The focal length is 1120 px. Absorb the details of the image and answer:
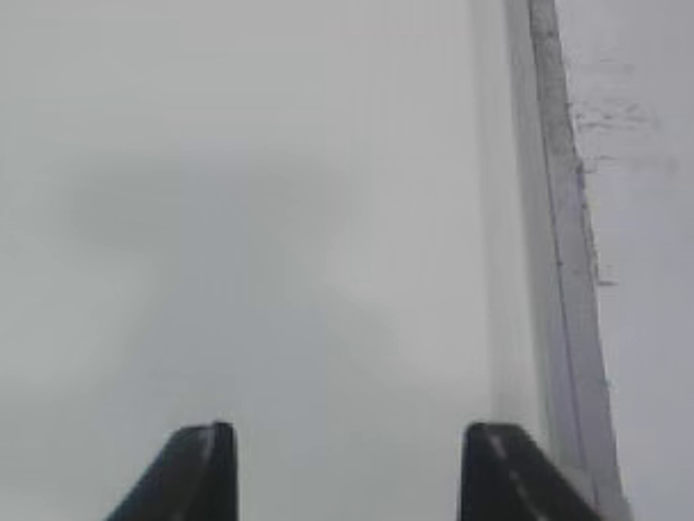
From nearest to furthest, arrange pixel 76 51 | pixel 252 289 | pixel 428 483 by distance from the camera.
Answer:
pixel 428 483 → pixel 252 289 → pixel 76 51

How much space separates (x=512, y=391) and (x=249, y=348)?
0.08m

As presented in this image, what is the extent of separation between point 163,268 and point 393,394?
0.09 m

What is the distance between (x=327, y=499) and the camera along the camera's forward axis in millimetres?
327

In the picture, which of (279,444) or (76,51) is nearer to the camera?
(279,444)

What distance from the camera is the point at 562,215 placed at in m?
0.38

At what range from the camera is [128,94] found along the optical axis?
0.43m

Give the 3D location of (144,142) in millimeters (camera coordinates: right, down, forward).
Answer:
(-75, -43, 412)

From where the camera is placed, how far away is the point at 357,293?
1.208 ft

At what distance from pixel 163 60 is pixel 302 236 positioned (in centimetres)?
10.6

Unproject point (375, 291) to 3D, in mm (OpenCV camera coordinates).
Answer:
(9, 10, 369)

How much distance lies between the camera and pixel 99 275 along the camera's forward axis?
14.80 inches

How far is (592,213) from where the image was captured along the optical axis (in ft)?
1.26

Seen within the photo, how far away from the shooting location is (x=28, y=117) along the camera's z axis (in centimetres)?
42.0

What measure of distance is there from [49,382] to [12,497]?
0.125ft

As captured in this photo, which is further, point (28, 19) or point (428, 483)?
point (28, 19)

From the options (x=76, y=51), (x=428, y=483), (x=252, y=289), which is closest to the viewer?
(x=428, y=483)

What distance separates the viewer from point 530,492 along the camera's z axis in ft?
0.33

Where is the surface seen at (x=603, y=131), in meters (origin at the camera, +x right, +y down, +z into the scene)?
(0.093, -0.047, 0.405)

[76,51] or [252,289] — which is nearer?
[252,289]

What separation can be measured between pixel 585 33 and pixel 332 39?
3.89 inches

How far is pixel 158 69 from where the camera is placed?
0.43 meters

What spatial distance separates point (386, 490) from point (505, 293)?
3.09 inches
